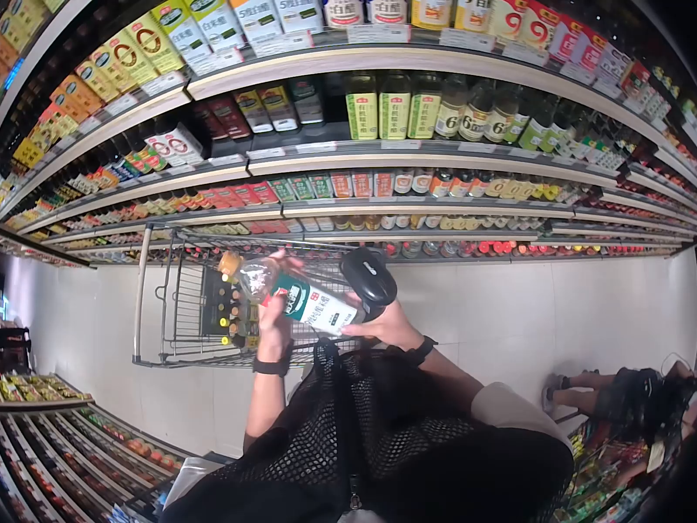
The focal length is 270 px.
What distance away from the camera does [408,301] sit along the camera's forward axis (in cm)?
138.4

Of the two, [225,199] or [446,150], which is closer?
[446,150]

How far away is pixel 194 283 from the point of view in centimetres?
85.5

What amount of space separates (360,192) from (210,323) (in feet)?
2.373

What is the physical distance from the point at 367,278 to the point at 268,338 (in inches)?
6.89

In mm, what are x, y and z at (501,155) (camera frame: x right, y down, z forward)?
(409, -273, 588)

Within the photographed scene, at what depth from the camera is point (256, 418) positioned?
0.380m

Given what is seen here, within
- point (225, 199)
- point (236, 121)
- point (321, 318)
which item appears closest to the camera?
point (321, 318)

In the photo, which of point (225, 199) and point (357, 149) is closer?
point (357, 149)

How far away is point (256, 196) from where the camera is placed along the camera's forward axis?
832mm

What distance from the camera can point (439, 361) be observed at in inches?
16.59

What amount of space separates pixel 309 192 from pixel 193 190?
15.68 inches

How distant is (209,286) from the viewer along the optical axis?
0.920 meters

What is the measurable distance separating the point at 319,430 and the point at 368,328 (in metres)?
0.198

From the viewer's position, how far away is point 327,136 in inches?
24.30

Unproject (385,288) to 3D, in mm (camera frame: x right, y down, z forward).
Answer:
(57, 41, 403)

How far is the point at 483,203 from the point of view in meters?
0.857

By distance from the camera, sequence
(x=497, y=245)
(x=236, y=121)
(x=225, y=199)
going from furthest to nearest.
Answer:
1. (x=497, y=245)
2. (x=225, y=199)
3. (x=236, y=121)

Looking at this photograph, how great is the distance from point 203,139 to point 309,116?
11.57 inches

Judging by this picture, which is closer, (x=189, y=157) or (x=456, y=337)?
(x=189, y=157)

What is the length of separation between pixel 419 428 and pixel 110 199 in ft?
4.038

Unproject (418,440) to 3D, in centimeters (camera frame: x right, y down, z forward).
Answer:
(7.7, 18.7, 23.1)

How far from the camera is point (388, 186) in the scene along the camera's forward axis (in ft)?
2.602
